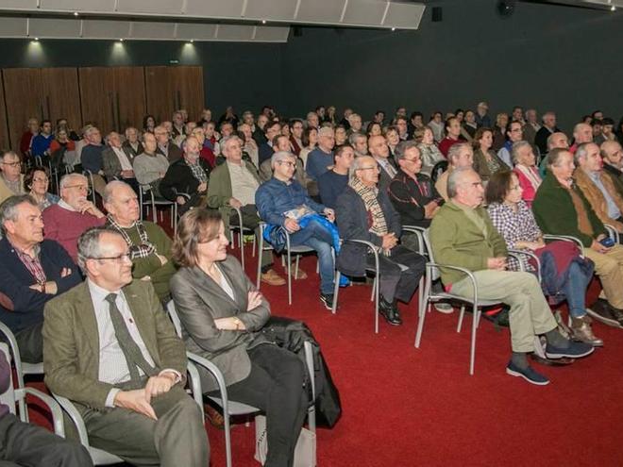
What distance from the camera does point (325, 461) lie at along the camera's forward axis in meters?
3.33

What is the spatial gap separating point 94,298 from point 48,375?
13.8 inches

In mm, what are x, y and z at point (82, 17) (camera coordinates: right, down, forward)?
(-4663, -4406, 13884)

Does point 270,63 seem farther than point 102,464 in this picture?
Yes

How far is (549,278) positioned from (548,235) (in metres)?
0.56

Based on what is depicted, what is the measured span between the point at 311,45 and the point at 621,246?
1352 cm

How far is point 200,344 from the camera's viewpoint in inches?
121

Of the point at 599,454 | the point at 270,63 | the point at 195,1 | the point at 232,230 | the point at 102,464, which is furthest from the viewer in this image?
the point at 270,63

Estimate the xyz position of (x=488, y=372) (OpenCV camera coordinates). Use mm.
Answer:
(1119, 877, 4258)

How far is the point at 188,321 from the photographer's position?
3.07 meters

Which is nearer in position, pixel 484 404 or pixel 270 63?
pixel 484 404

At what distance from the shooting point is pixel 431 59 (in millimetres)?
14603

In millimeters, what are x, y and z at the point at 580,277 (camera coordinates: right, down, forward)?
(1837, 302, 4581)

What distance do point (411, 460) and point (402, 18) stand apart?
12275mm

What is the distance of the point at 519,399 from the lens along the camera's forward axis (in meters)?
3.90

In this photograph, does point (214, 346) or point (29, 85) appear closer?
point (214, 346)

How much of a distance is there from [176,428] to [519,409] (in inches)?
81.3

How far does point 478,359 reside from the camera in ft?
14.5

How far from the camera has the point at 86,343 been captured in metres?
2.76

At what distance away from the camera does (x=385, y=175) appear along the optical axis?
6.30 meters

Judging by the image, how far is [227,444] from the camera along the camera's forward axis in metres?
2.96

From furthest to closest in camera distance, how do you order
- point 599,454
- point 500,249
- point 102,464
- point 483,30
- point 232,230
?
point 483,30 → point 232,230 → point 500,249 → point 599,454 → point 102,464

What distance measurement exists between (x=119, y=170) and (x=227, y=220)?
9.82ft
